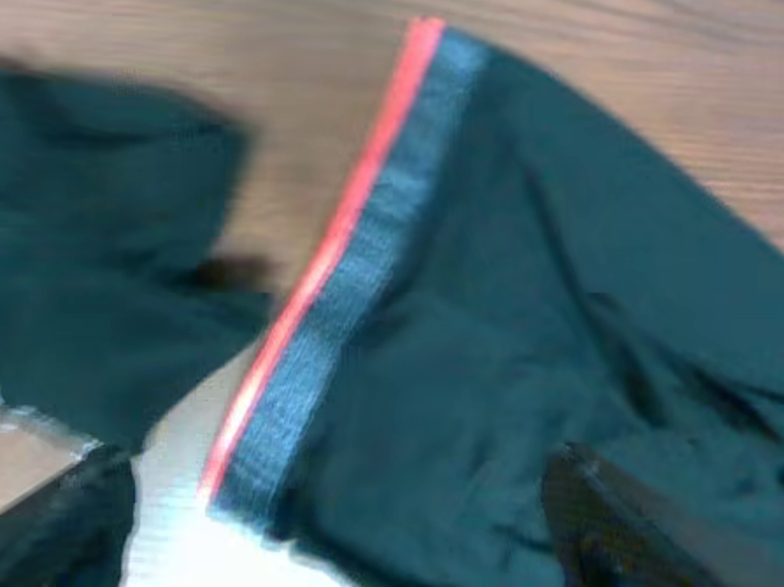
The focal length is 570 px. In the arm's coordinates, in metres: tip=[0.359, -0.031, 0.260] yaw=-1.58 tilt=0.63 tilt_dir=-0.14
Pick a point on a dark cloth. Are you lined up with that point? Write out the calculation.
Dark cloth: at (18, 270)
Spot straight below the gripper: (296, 398)
Gap right in the image ≈ -0.151 m
Gap up in the image ≈ 0.069 m
Image right, in the arm's axes = (cos(yaw), sin(yaw)) = (cos(-1.58), sin(-1.58)) = (-0.009, -1.000)
Image up, in the arm's axes = (-sin(yaw), cos(yaw)) = (1.000, -0.009)
Move = gap right · image right + gap up · image up = -0.151 · (-0.009, -1.000) + 0.069 · (1.000, -0.009) = (0.070, 0.150) m
New position = tip + move = (0.359, -0.031) + (0.070, 0.150) = (0.429, 0.119) m
Distance to move = √(0.070² + 0.150²) = 0.166 m
Lined up (within 0.02 m)? 0.166 ≥ 0.02, so no
